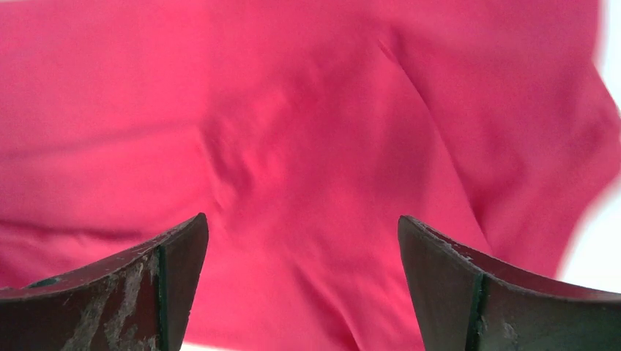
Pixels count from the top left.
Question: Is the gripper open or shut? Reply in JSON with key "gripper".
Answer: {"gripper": "open"}

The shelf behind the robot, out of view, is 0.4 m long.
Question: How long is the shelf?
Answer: The shelf is 0.4 m long.

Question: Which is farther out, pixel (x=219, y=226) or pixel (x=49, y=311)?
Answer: Pixel (x=219, y=226).

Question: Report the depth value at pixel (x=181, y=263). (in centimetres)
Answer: About 11.6 cm.

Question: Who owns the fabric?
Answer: The photo can't show who owns the fabric.

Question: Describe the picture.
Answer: Two dark gripper fingers are held apart over a creased, bright pink cloth lying on a white surface.

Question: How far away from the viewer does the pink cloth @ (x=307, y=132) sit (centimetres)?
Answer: About 22.1 cm.

